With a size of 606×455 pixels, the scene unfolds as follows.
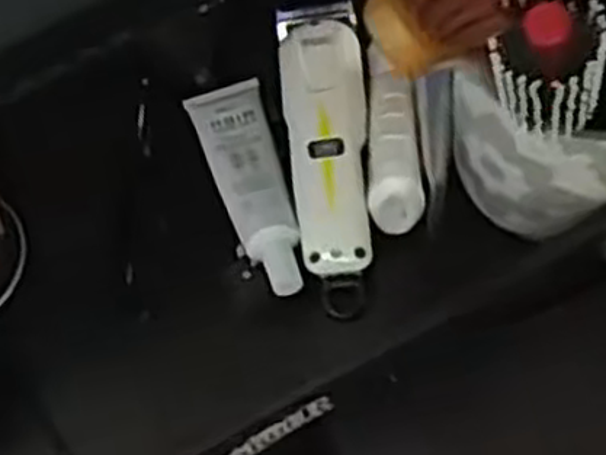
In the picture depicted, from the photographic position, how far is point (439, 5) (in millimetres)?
330

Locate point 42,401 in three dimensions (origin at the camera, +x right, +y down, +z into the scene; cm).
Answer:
(-14.6, 9.8, 56.3)

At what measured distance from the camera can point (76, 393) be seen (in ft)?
1.84

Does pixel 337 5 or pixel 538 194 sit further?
pixel 337 5

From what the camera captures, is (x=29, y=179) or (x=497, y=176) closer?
(x=497, y=176)

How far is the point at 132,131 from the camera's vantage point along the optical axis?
566 millimetres

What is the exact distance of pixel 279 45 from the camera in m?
0.58

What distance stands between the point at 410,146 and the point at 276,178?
75 mm

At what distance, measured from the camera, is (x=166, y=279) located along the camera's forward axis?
562 mm

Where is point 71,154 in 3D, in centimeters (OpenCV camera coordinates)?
(-13.0, -4.1, 56.0)

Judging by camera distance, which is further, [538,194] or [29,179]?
[29,179]

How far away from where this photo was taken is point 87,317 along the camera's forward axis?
571 mm

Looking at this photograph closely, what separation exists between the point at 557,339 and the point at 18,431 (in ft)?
0.99

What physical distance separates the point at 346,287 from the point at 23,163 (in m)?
0.19

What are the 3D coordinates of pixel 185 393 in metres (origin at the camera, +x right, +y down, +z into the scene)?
(-0.064, 0.089, 0.543)

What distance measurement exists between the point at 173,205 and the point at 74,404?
12.4 cm

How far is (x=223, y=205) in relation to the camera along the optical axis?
546 mm

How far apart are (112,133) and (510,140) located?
226mm

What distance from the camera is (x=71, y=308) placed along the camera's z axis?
57.3 centimetres

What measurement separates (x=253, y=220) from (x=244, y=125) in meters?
0.07

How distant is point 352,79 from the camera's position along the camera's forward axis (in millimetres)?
547
